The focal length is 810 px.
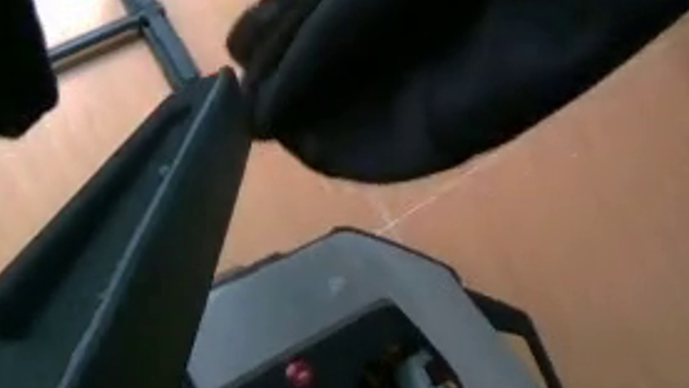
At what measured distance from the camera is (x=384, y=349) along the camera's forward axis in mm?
988

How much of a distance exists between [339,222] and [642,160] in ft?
1.974

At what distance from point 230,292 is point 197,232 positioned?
2.458ft

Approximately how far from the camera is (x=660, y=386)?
138.3 centimetres

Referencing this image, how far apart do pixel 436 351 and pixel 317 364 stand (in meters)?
0.152

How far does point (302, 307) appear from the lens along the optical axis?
3.152 ft

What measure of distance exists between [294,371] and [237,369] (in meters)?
0.062

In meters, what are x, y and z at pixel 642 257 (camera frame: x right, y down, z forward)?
(0.539, 0.116, 1.416)

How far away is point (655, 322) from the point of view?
1.401 m

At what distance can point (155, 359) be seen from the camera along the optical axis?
0.176 metres

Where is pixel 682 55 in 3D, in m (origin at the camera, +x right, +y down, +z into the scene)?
(0.672, -0.275, 1.520)

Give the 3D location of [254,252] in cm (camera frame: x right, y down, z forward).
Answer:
(-12.1, 7.9, 119.9)

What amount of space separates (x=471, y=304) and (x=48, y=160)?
0.575 m

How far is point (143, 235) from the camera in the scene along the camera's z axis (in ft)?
0.573

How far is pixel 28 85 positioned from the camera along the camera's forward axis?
47.4 centimetres

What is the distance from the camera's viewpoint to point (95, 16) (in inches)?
45.76

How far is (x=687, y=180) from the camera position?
147.4cm

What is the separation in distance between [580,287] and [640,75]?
0.435 metres
